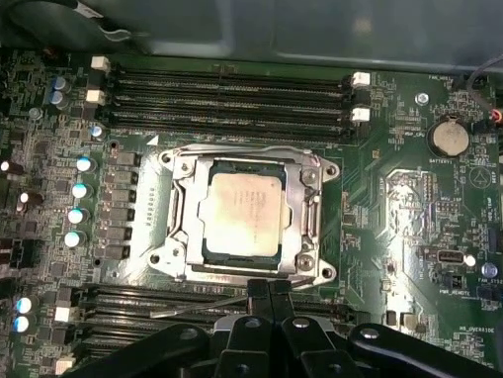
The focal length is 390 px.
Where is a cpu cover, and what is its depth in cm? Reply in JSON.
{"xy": [300, 222], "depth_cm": 21.1}
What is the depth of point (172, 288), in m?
0.21
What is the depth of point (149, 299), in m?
0.21
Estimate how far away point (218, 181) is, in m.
0.21
